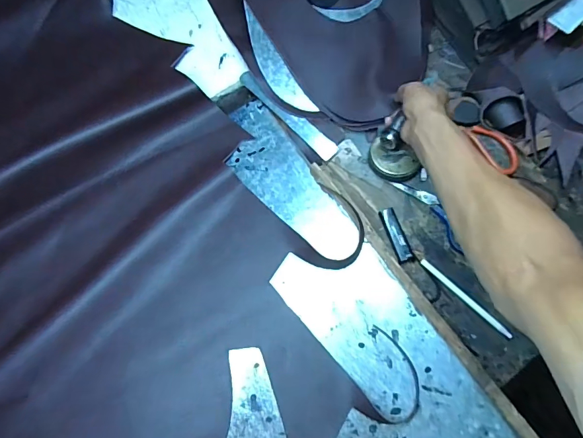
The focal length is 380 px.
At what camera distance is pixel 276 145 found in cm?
59.2

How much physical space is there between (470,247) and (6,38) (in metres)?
0.76

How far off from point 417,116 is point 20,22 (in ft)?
2.15

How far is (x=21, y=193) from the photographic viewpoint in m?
0.53

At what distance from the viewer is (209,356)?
0.50 metres

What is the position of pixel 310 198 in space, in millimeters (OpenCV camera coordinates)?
(28, -30, 562)

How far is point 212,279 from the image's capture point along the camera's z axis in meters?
0.53

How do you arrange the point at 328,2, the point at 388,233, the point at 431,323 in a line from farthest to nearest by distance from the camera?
the point at 328,2
the point at 388,233
the point at 431,323

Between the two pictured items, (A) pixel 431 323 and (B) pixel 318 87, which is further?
(B) pixel 318 87

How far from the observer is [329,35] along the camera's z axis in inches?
24.91

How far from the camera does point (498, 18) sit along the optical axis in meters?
0.57

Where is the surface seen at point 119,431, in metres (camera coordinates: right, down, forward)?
(-0.215, 0.266, 0.483)

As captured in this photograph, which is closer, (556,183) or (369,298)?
(369,298)

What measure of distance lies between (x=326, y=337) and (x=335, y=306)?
0.04m

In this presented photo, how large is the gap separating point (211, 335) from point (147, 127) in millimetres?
323

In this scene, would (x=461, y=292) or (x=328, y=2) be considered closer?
(x=461, y=292)

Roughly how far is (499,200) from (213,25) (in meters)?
0.53

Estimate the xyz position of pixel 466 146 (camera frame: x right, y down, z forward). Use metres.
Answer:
(0.193, -0.080, 0.424)

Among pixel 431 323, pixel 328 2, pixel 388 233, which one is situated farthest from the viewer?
pixel 328 2

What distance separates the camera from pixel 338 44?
2.059 ft

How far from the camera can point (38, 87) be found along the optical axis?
0.62 metres

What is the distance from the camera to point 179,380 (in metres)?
0.50

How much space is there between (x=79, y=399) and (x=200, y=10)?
0.61m
